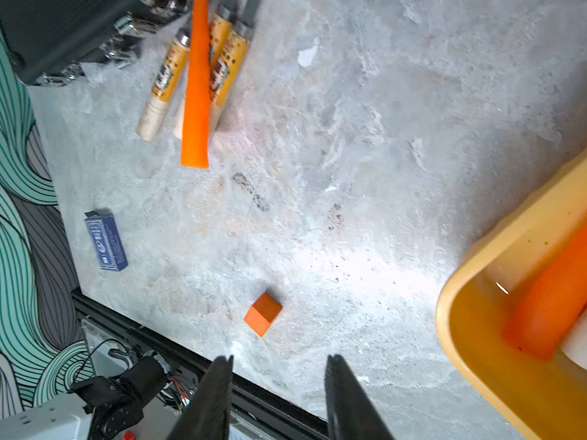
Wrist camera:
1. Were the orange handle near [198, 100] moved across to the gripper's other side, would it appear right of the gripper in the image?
yes
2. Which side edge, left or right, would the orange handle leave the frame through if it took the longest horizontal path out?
right
